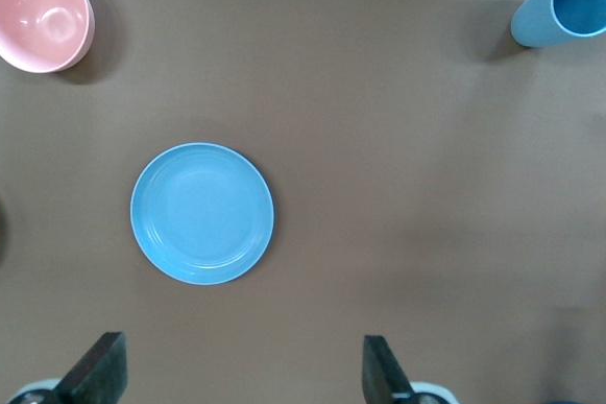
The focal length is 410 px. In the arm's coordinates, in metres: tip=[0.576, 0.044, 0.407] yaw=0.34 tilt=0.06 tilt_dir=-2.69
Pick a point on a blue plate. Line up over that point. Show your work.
Blue plate: at (201, 202)
Spot straight below the gripper: (280, 204)
Gap right in the picture ≈ -0.112 m
Gap up in the picture ≈ 0.005 m
Picture right, in the arm's axes = (cos(yaw), sin(yaw)) = (cos(0.34), sin(0.34)) = (0.943, 0.333)
Picture up, in the arm's axes = (-sin(yaw), cos(yaw)) = (-0.333, 0.943)
Move = gap right * picture right + gap up * picture up = -0.112 * (0.943, 0.333) + 0.005 * (-0.333, 0.943) = (-0.107, -0.033) m
Target = tip + move = (0.576, 0.044) + (-0.107, -0.033) = (0.469, 0.011) m
Distance to move = sqrt((-0.107)^2 + (-0.033)^2) = 0.112 m
Lined up before the move (within 0.02 m)? 0.112 >= 0.02, so no
